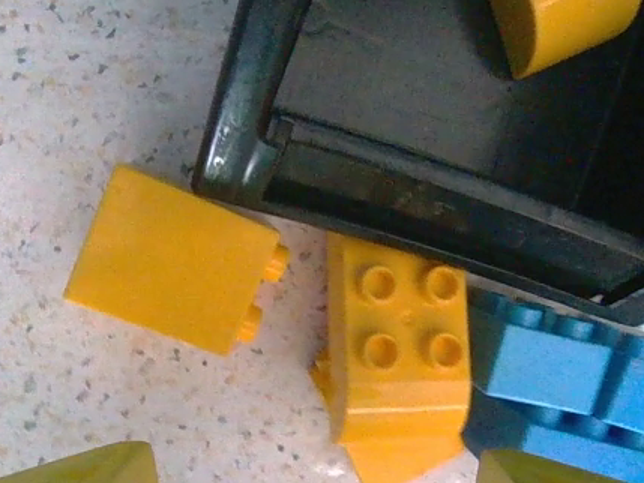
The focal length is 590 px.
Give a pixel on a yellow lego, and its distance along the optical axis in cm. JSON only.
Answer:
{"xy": [397, 353], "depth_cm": 13.6}

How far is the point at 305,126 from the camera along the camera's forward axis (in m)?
0.114

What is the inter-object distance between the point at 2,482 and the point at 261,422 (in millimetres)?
101

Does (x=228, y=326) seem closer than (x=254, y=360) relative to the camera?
Yes

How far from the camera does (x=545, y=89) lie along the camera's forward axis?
16.8 centimetres

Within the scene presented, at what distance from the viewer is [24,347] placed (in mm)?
152

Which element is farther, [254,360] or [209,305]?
[254,360]

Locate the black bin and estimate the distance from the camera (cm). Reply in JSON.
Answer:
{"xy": [428, 197], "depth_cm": 12.4}

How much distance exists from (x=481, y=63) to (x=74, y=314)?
13.0 centimetres

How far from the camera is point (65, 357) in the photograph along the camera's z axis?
15.4 centimetres

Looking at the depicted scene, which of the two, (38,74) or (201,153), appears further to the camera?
(38,74)

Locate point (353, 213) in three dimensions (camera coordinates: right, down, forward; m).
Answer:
(0.007, -0.006, 0.129)

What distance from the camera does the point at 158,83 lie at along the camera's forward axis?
0.149 meters

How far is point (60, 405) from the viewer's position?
0.512ft

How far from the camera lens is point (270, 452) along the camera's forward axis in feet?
0.559

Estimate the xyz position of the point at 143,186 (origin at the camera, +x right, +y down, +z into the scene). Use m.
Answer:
(-0.038, -0.011, 0.123)

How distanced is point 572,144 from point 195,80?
0.352 ft

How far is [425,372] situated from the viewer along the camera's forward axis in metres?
0.141

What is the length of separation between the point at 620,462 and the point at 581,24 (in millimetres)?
116
